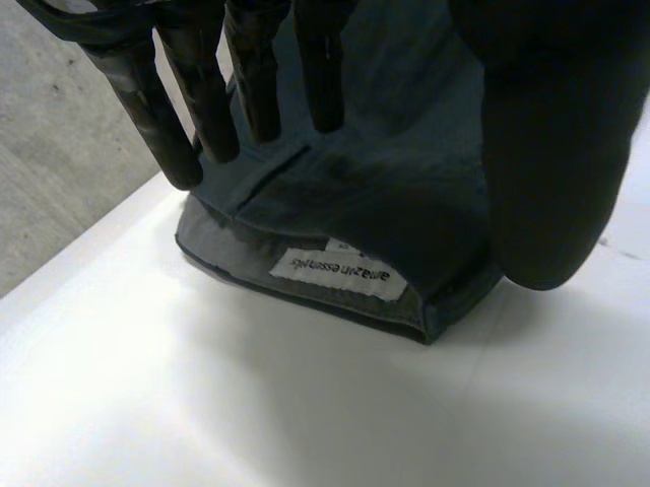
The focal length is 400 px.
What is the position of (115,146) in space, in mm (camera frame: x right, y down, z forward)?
(-286, -136, 537)

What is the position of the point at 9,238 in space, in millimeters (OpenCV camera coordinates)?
(-371, -9, 464)

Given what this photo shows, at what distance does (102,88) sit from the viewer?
0.521 m

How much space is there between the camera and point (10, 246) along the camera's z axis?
0.465 metres

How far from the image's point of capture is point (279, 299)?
0.300 metres

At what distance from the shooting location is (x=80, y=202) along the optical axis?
0.513 m

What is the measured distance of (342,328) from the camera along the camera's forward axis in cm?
26.2

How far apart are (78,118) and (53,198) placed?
0.108 meters

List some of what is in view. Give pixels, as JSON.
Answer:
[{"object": "white label", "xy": [341, 271]}, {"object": "waistband", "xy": [305, 279]}]

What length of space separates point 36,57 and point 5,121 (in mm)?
86

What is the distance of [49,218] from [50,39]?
218 mm

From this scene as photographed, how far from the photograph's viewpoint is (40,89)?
0.476m

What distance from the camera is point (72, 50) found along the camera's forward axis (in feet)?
1.629

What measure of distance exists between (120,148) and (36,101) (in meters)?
0.103

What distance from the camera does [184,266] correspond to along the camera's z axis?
1.232 feet
